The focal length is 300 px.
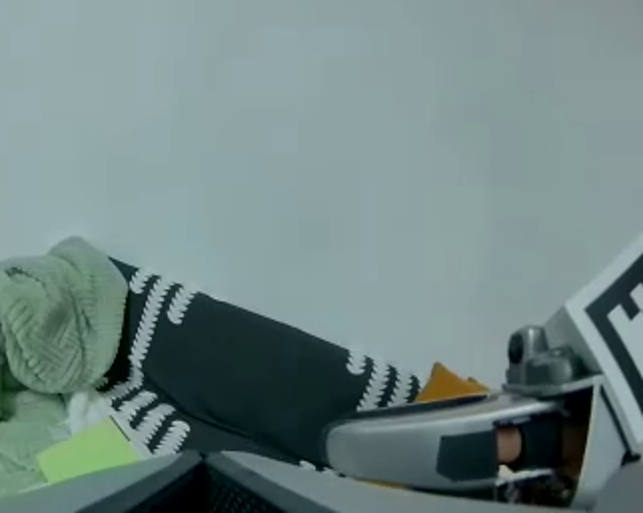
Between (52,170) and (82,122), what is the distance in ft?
0.588

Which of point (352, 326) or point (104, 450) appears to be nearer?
point (104, 450)

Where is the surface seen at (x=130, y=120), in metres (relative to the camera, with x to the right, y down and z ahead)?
(-0.461, -0.381, 0.663)

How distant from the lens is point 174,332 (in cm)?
66.1

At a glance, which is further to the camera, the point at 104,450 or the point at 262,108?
the point at 262,108

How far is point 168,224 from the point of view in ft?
2.305

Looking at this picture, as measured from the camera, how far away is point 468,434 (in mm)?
111

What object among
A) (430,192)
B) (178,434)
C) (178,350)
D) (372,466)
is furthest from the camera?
(430,192)

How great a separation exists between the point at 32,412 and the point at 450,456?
0.679 metres

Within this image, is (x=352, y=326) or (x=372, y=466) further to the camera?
(x=352, y=326)

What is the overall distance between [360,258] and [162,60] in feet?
2.282

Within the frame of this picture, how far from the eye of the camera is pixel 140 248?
704mm

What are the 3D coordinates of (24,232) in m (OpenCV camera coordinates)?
(-0.935, -0.126, 0.673)

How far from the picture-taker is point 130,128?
0.666 meters

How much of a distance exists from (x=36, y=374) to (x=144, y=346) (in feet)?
0.967

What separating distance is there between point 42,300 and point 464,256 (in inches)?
36.14

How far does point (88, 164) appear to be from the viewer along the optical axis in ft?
2.192

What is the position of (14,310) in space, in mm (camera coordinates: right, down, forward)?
(-519, 76, 335)

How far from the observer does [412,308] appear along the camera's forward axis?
0.761 meters

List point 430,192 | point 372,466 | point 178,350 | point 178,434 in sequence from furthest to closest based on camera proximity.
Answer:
1. point 430,192
2. point 178,350
3. point 178,434
4. point 372,466

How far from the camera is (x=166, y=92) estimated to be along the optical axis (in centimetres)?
66.2

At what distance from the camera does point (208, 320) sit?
0.686m

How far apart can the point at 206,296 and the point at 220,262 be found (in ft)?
0.313
